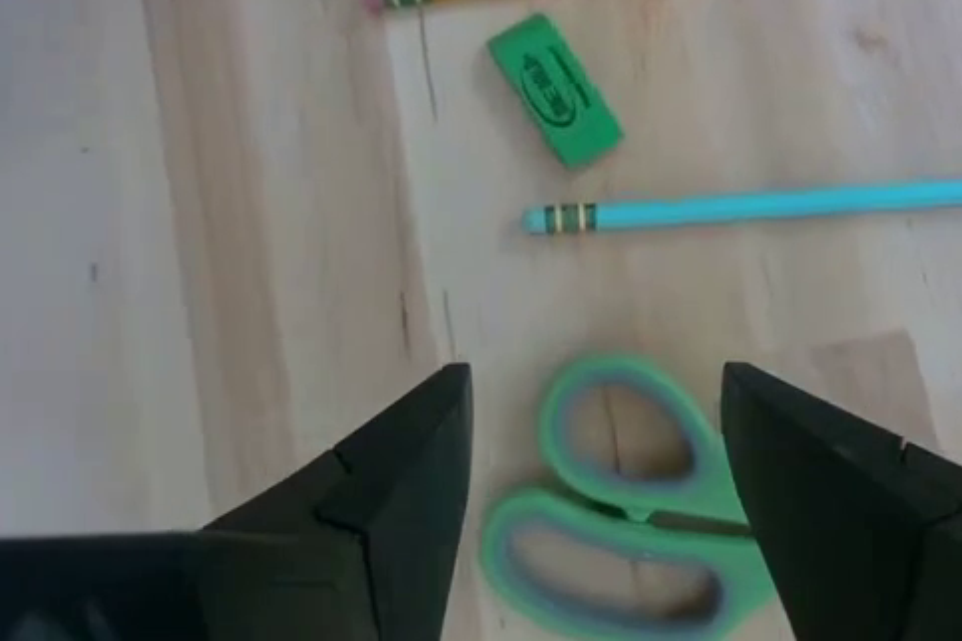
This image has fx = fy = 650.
how far r the fingers from the green-handled scissors at column 666, row 540 Answer: The gap is 8.5 centimetres.
